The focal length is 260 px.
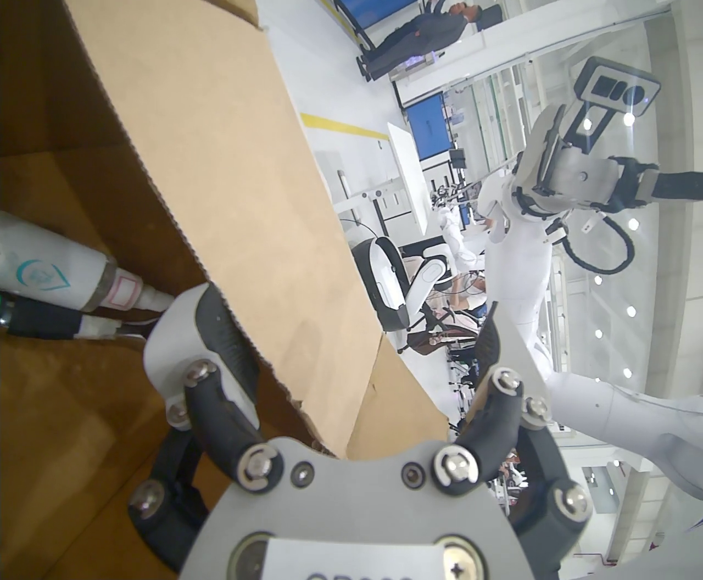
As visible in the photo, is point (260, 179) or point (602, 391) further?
point (602, 391)

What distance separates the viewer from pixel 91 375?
16.5 centimetres

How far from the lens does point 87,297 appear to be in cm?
14.7

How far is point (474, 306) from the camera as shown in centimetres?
232.7

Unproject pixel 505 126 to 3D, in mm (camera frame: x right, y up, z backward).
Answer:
(3783, 4216, -6527)

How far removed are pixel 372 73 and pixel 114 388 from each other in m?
5.18

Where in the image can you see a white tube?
[55, 269]

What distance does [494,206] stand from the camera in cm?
38.1

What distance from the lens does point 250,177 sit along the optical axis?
5.12 inches

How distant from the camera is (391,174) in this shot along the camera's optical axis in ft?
13.38

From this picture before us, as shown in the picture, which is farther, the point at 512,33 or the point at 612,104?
the point at 512,33

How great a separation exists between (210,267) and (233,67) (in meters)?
0.11

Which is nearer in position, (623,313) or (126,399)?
(126,399)

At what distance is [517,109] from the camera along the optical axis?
20.576 ft

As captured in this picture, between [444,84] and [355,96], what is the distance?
3.74 m

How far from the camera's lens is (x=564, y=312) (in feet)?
19.09

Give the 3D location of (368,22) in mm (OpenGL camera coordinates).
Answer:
(155, 4182, -3850)

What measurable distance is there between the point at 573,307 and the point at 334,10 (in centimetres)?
710.4
